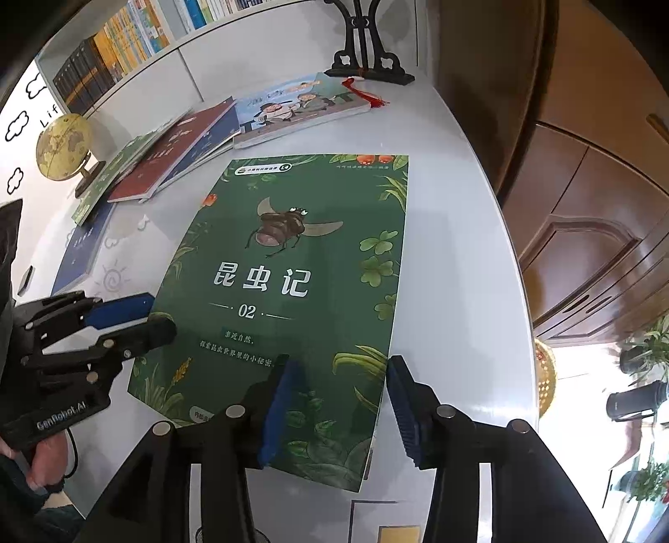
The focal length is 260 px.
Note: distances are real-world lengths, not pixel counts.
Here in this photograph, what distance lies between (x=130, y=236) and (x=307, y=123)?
241 millimetres

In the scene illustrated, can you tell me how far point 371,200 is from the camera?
162 mm

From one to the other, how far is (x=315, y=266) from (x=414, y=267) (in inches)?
2.38

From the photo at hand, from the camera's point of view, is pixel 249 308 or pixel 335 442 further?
pixel 249 308

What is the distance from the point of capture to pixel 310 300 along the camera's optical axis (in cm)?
13.9

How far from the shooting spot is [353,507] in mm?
102

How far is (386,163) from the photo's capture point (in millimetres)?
177

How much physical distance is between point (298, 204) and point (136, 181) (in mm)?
304

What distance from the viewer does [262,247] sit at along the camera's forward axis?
15.9cm

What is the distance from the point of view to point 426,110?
23.7cm

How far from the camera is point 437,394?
0.398ft

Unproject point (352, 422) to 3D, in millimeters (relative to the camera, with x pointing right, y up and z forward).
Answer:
(7, -59, 111)

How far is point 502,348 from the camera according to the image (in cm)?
12.5

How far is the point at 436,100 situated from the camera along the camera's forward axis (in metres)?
0.250

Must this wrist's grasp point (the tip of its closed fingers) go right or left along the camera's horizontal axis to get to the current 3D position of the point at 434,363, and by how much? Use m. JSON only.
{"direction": "right", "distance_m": 0.051}

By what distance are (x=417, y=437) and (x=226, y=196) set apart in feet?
0.688

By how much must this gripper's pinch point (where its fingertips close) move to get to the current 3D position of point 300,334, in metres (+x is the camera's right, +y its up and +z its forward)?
(-0.021, 0.017, 0.003)

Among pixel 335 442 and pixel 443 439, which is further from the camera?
pixel 335 442

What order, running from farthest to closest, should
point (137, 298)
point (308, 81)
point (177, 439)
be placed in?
point (308, 81) → point (137, 298) → point (177, 439)

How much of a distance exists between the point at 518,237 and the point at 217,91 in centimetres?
64.2

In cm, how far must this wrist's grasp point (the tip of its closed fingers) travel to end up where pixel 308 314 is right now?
3.2

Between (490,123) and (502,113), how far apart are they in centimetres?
3.1

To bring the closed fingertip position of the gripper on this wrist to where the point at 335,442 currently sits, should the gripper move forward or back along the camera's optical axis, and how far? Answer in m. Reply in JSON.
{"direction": "back", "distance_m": 0.022}

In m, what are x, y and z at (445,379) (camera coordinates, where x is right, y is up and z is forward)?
(0.057, -0.044, 0.124)

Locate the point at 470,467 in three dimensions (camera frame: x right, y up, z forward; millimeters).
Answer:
(34, -44, 49)

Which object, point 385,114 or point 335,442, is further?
point 385,114

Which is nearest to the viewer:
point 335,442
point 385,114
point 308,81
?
point 335,442
